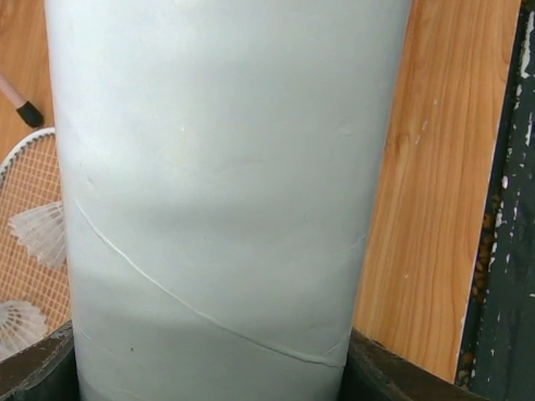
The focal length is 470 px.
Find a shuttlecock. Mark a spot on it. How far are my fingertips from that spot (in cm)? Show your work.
Where the fingertips would meet: pixel (210, 311), depth ≈ 14.9 cm
Shuttlecock: pixel (37, 225), depth ≈ 42.1 cm
Forward = object depth − fingertip depth = 42.1 − 14.9 = 27.2 cm
Right of the fingertips ≈ -15.7 cm
Down from the fingertips ≈ -4.5 cm
Distance = √(forward² + right² + down²) = √(27.2² + (-15.7)² + (-4.5)²) = 31.7 cm
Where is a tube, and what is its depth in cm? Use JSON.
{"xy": [223, 87], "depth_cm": 6.3}
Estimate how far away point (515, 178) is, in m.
0.285
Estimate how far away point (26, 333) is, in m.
0.459
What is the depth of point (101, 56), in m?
0.066
